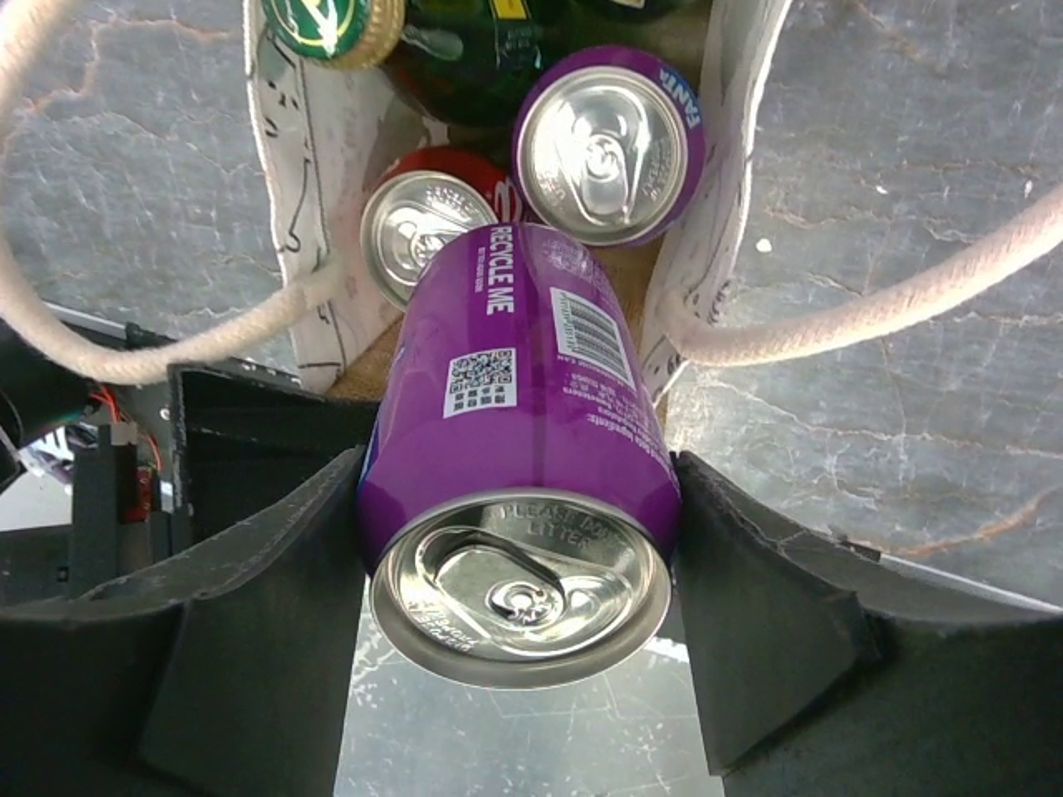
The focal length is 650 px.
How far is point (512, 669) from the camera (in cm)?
12.9
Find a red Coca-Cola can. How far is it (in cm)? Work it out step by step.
Pixel: (440, 191)
Edges: (365, 260), (494, 166)
Size in the image = √((494 - 365)² + (260 - 166)²) = 160 px
True size ≈ 5.7 cm
Distance = focal length × true size / size in the image = 650 × 5.7 / 160 = 23.2 cm
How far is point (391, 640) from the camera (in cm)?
12.1
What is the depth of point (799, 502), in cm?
37.4
